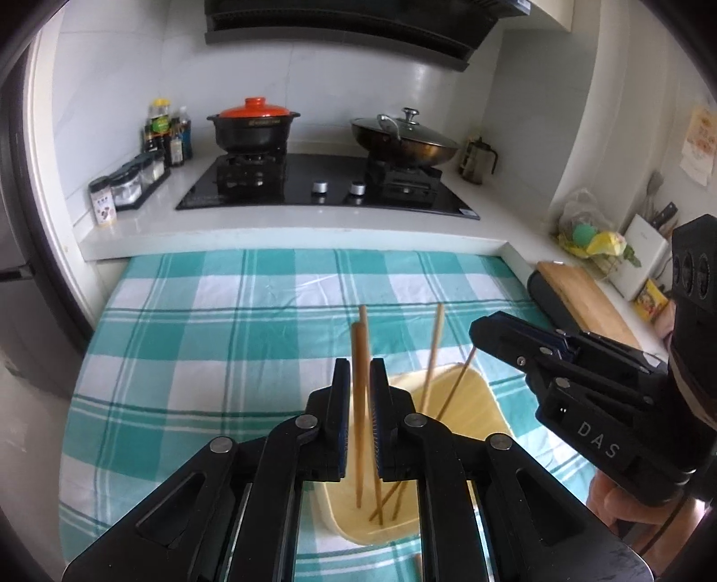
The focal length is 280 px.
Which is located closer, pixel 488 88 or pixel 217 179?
pixel 217 179

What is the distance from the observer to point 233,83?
66.3 centimetres

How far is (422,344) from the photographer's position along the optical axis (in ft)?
1.347

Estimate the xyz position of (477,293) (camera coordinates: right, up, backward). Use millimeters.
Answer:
(243, 6, -522)

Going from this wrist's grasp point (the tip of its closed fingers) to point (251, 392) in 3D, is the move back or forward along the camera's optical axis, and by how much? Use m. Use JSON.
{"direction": "forward", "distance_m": 0.181}

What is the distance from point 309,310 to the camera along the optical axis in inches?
16.80

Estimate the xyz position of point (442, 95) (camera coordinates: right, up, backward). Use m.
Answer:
(0.332, 0.772, -0.817)

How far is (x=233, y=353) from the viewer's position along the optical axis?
347 millimetres

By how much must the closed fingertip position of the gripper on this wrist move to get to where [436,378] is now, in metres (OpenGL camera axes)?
(0.073, -0.040, -0.106)

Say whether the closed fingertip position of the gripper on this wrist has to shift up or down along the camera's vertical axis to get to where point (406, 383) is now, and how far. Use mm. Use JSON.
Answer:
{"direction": "down", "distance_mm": 40}

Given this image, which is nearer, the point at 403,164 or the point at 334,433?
the point at 334,433

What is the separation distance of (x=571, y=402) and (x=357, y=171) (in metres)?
0.824

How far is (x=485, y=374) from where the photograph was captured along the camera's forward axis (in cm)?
38.1

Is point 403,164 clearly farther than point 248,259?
Yes

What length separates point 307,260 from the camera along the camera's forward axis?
19.82 inches

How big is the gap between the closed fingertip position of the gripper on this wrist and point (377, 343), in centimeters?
27.4

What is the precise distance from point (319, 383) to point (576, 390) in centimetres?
30.3

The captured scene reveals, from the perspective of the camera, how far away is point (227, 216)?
0.497m

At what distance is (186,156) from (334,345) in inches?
33.85

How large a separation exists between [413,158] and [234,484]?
0.725 meters

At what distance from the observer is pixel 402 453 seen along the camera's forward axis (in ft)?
0.227

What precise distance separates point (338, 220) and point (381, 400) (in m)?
0.487

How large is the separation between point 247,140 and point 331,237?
0.350 meters

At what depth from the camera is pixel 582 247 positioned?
1.965 feet

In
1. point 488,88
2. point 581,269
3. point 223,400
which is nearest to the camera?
point 223,400

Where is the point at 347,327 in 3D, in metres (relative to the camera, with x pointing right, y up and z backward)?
(-0.012, -0.046, -0.415)

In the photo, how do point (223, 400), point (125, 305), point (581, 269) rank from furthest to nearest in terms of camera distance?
point (581, 269) > point (125, 305) > point (223, 400)
